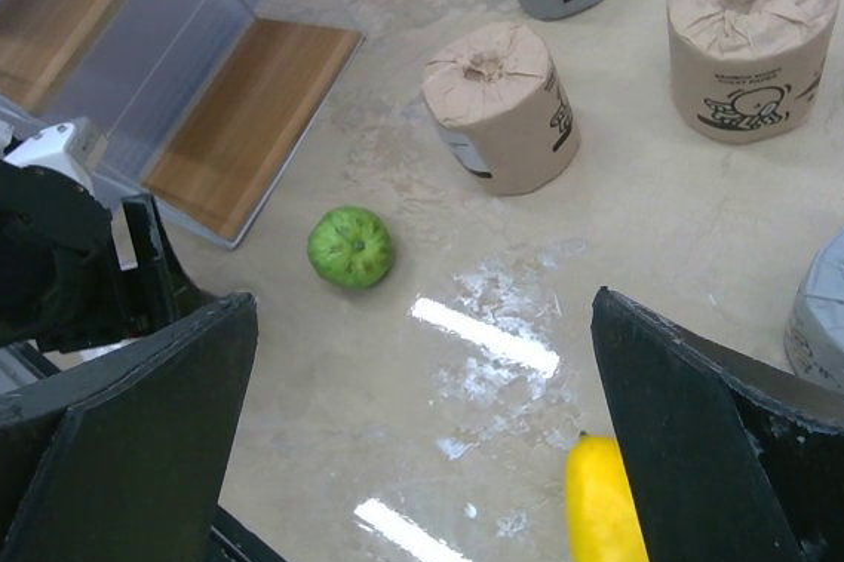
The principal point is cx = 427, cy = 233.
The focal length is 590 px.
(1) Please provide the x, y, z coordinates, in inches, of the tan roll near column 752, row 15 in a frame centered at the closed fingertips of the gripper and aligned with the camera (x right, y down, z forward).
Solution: (8.7, -6.5, 9.4)
